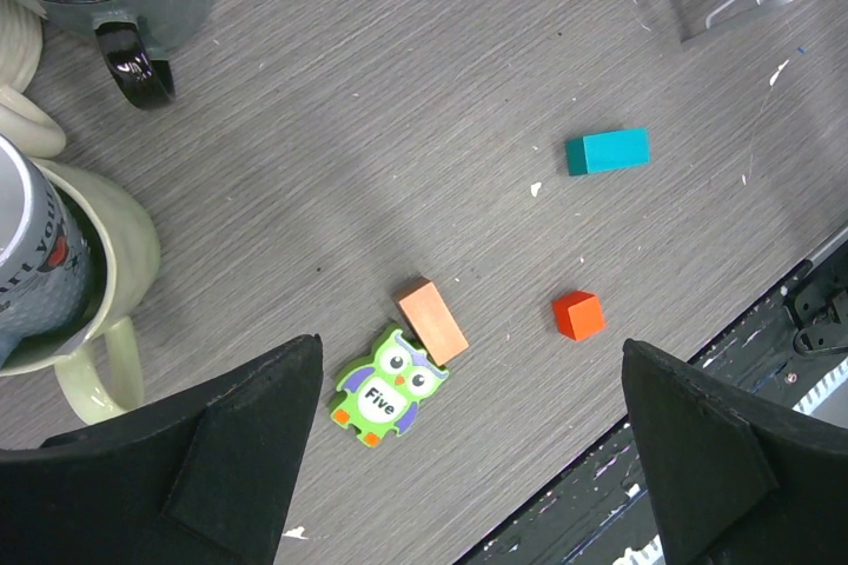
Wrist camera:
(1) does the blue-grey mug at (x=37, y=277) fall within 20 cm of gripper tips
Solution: Yes
